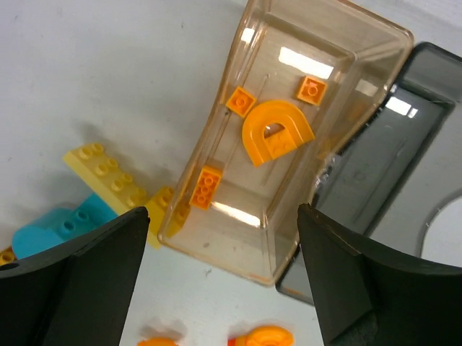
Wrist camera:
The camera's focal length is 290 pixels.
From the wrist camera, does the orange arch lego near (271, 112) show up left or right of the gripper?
Right, I think.
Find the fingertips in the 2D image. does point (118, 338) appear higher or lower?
In the 2D image, point (118, 338) appears lower than the fingertips.
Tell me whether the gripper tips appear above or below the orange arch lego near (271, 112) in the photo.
In the photo, the gripper tips are below the orange arch lego near (271, 112).
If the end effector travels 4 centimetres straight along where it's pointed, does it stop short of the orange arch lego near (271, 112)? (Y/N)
Y
